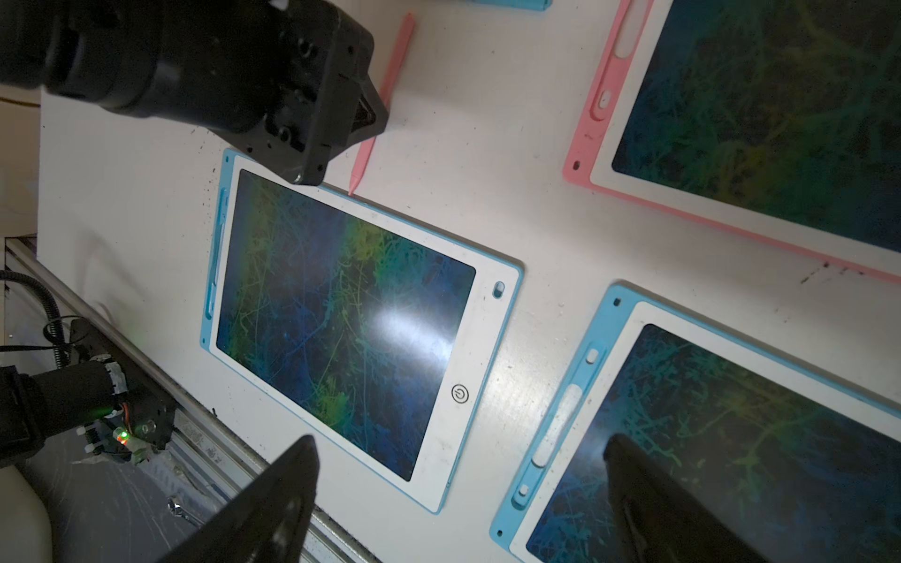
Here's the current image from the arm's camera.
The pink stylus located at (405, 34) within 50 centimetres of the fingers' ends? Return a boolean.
true
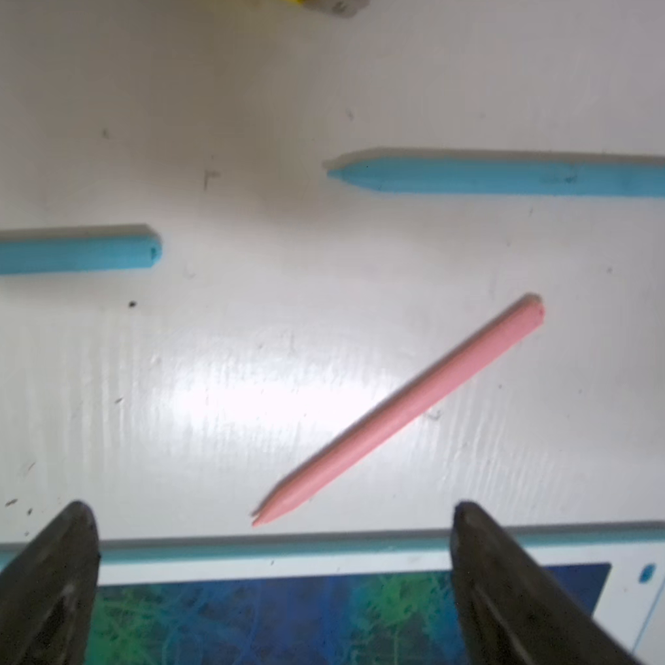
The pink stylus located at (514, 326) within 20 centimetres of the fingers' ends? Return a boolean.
true
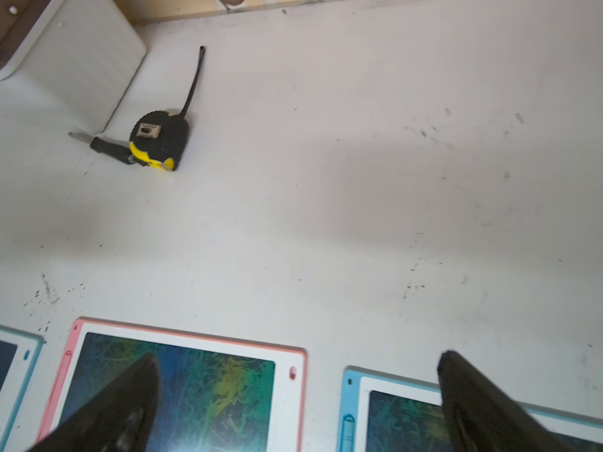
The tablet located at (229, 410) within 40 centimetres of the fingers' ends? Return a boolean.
true
